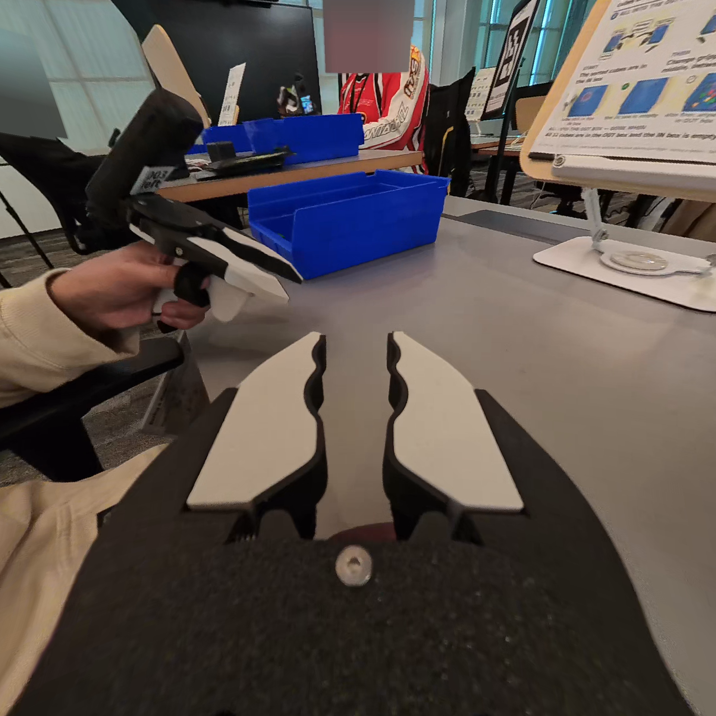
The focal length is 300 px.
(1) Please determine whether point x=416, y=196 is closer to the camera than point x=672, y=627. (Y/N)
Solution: N
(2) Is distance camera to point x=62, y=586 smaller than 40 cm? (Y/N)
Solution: Y
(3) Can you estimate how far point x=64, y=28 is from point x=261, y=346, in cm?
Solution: Looks like 521.0 cm.
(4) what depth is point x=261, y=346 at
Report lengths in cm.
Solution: 32.8 cm, roughly.
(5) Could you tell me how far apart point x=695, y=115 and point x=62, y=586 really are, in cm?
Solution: ~65.9 cm
